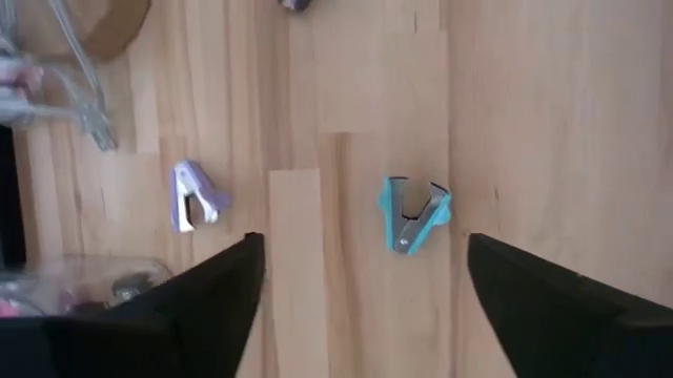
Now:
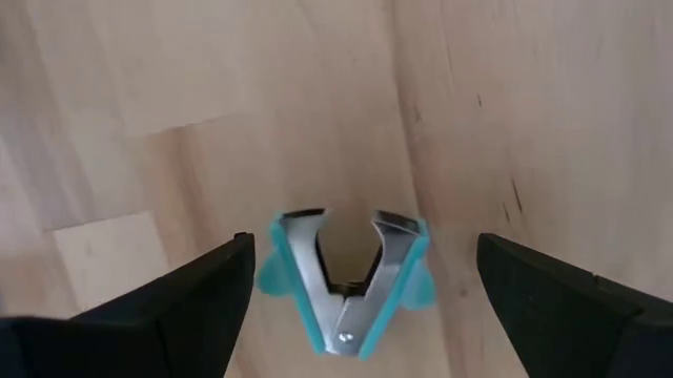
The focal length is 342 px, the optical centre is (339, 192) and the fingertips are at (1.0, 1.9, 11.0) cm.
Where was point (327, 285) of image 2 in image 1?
[402, 213]
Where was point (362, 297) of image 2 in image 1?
[416, 220]
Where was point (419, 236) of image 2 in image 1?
[448, 193]
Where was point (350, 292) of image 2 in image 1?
[411, 218]
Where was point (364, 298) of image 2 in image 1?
[417, 221]
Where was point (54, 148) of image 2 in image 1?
[282, 129]
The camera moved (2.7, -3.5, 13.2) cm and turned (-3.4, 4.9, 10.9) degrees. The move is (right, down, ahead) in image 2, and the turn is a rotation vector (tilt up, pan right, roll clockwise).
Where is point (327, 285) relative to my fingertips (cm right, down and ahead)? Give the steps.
Match in image 1: (402, 213)
Lens distortion: small
Without the rotation = (402, 213) rotated by (3.4, -4.9, -10.9) degrees = (373, 183)
Shift in y = 183 − 285 = -102 px
Pixels from centre = 183 − 192 = -9 px
Depth = (focal length × move down − pixels from centre × move ahead) ÷ shift = (342 × (-3.5) − (-9) × 13.2) ÷ (-102) = (-1197 − (-118.8)) ÷ (-102) = -1078.2 ÷ (-102) = 10.6 cm
Right of the camera = (x − centre x) × depth ÷ focal length = (327 − 339) × 10.6 ÷ 342 = -0.4 cm
Down from the camera = (y − centre y) × depth ÷ focal length = (285 − 192) × 10.6 ÷ 342 = 2.9 cm
From the fingertips = (right, down, depth) − fingertips = (-0.4, 2.9, 10.6) − (1.0, 1.9, 11.0) = (-1.4, 1.0, -0.4) cm
Would closing now pinch that exact spot? yes
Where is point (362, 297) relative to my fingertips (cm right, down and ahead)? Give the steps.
Match in image 1: (416, 220)
Lens distortion: small
Without the rotation = (416, 220) rotated by (3.4, -4.9, -10.9) degrees = (388, 187)
Shift in y = 187 − 297 = -110 px
Pixels from centre = 187 − 192 = -5 px
Depth = (focal length × move down − pixels from centre × move ahead) ÷ shift = (342 × (-3.5) − (-5) × 13.2) ÷ (-110) = (-1197 − (-66)) ÷ (-110) = -1131 ÷ (-110) = 10.3 cm
Right of the camera = (x − centre x) × depth ÷ focal length = (362 − 339) × 10.3 ÷ 342 = 0.7 cm
Down from the camera = (y − centre y) × depth ÷ focal length = (297 − 192) × 10.3 ÷ 342 = 3.2 cm
From the fingertips = (right, down, depth) − fingertips = (0.7, 3.2, 10.3) − (1.0, 1.9, 11.0) = (-0.3, 1.3, -0.7) cm
Would closing now pinch that exact spot? yes
